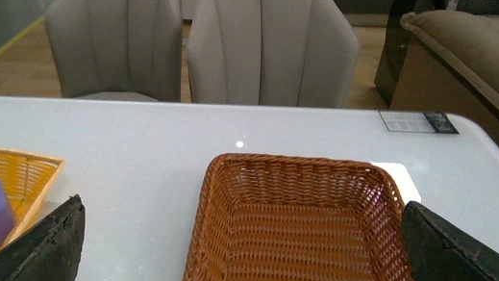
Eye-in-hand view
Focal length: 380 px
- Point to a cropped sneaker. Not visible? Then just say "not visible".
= not visible
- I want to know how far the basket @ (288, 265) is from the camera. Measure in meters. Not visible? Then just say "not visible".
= 0.480
